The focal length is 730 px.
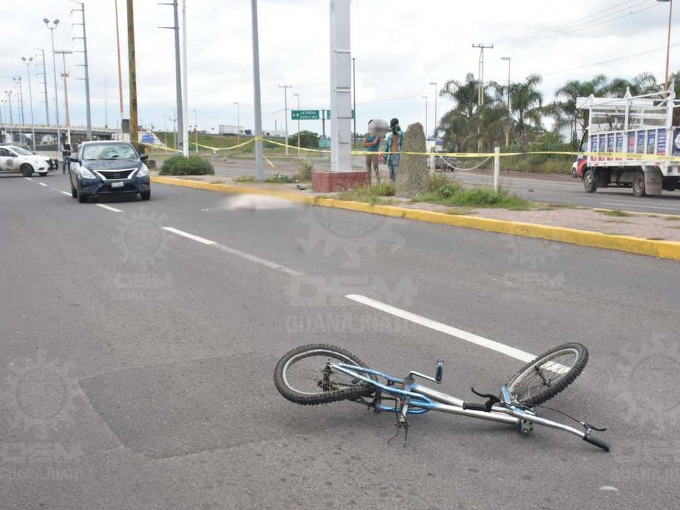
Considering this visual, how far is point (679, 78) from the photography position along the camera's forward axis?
134 feet

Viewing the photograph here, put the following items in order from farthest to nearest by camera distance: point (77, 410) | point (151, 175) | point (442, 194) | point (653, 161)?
point (151, 175)
point (653, 161)
point (442, 194)
point (77, 410)

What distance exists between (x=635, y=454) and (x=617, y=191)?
917 inches

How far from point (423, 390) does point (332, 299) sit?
310cm

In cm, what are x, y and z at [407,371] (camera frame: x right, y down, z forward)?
(45, 77, 485)

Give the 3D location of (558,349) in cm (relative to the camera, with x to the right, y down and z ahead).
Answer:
(133, 57, 442)

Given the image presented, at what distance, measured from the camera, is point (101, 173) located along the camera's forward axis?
18.3 m

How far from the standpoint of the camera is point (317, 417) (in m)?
4.26

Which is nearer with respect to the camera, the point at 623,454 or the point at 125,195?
the point at 623,454

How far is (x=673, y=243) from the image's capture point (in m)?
9.08

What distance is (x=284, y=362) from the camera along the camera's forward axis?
14.4ft

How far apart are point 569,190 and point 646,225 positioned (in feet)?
49.2

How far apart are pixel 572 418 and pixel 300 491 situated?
5.30 ft

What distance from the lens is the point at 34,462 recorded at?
12.1 ft

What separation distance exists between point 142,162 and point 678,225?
13.4 metres

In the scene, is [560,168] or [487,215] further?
[560,168]

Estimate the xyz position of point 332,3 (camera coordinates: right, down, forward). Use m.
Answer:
(-0.20, -6.45, 18.86)

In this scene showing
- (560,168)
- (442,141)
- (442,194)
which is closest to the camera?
(442,194)

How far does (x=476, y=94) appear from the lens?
185ft

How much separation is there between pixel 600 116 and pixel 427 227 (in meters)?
13.6

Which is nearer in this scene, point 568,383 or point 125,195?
point 568,383

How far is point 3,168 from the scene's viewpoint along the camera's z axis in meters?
37.4

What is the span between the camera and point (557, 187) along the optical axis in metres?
28.1
